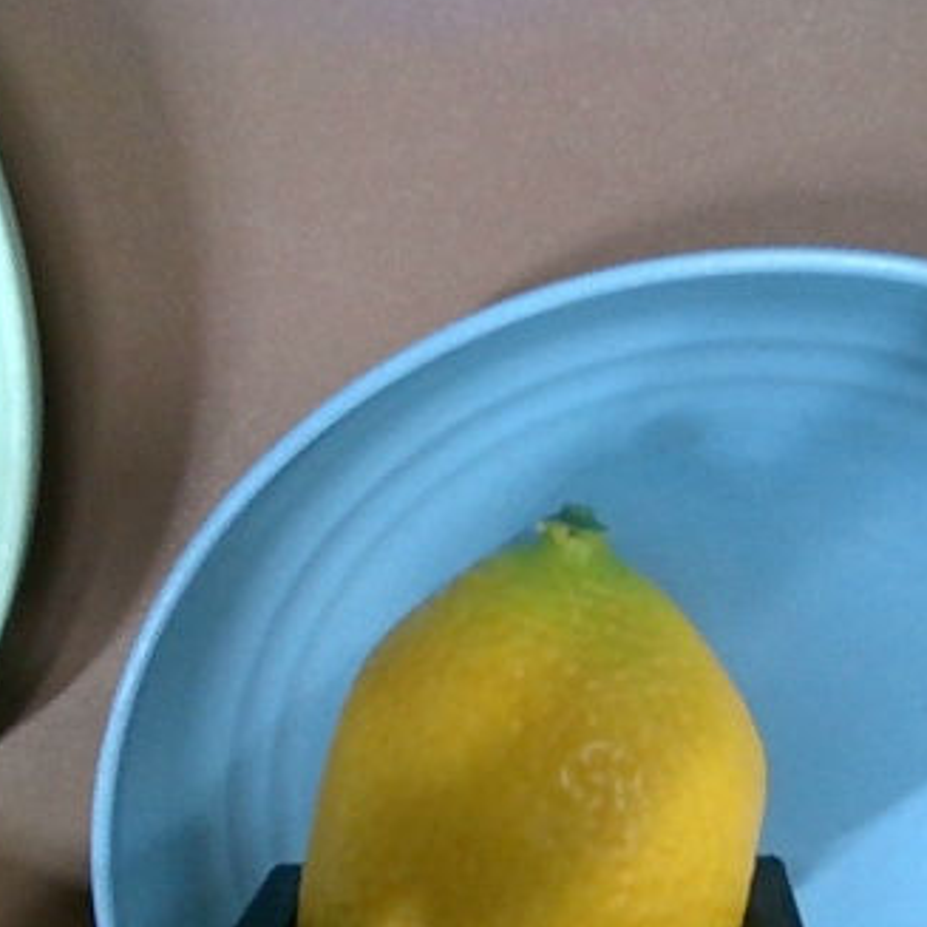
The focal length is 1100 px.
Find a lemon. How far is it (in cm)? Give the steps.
Location: (540, 809)
Endpoints: (317, 811), (747, 882)
Size in pixels = sqrt((747 - 317)**2 + (882 - 811)**2) = 436 px
Actual size ~ 5.3 cm
Depth = focal length * actual size / size in pixels = 1100 * 5.3 / 436 = 13.4 cm
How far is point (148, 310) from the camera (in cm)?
16.4
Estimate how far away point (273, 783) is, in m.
0.18
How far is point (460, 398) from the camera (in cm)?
15.8
